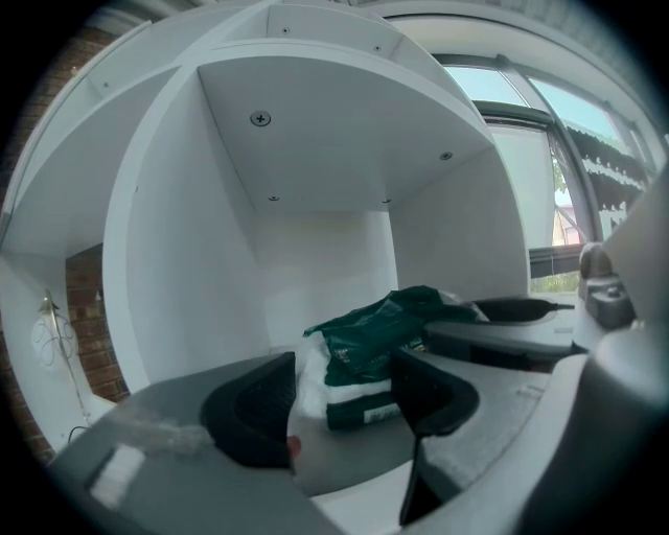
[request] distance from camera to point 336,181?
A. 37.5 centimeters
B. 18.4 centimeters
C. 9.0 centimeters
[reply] B. 18.4 centimeters
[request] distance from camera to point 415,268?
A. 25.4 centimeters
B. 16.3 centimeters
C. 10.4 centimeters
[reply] A. 25.4 centimeters
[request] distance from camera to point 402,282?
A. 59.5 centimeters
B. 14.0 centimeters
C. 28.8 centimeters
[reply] C. 28.8 centimeters
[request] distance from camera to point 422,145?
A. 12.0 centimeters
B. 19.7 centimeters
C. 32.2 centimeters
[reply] A. 12.0 centimeters
